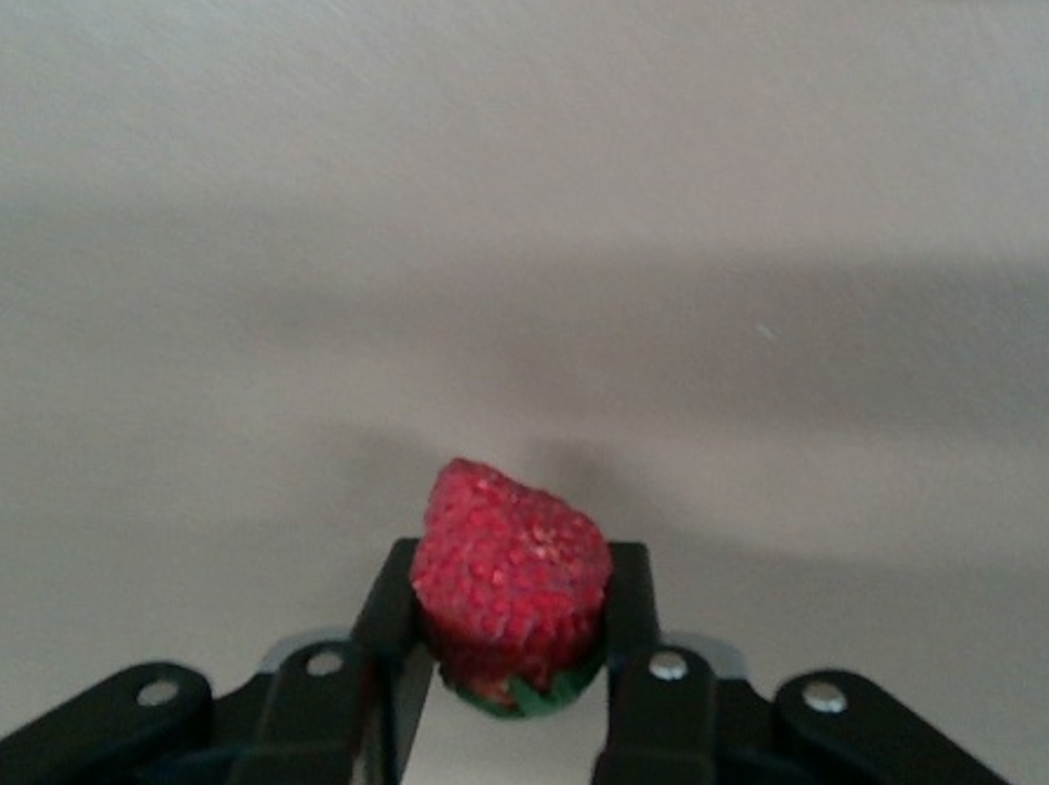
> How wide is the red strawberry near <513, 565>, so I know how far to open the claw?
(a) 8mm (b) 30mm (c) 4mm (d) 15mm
(b) 30mm
